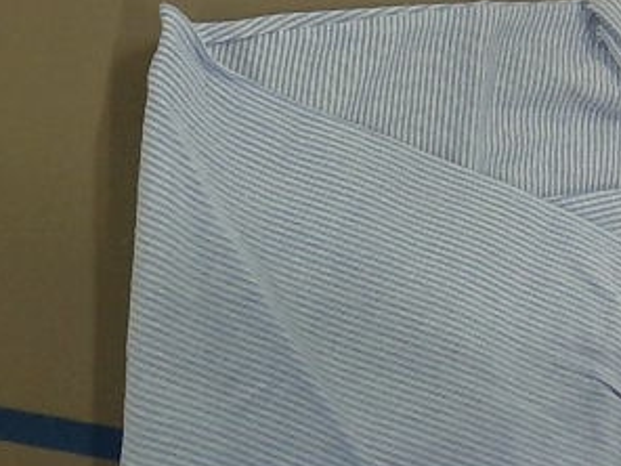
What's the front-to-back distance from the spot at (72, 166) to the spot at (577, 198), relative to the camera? 5.0 centimetres
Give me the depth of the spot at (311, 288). 34.0 centimetres
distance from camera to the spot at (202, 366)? 32.1 centimetres
